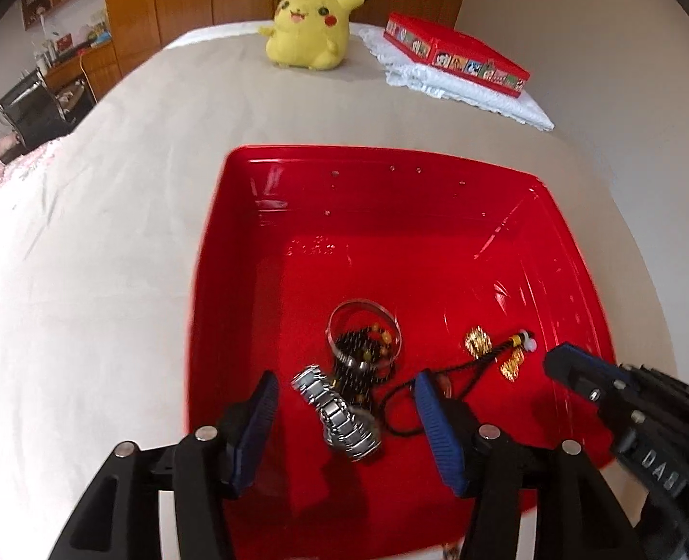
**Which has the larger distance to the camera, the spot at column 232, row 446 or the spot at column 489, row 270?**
spot at column 489, row 270

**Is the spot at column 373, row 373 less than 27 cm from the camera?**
Yes

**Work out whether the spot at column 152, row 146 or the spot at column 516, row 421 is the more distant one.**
spot at column 152, row 146

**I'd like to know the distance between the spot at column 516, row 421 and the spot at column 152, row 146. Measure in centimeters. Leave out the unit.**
44.2

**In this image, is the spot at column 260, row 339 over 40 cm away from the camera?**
No

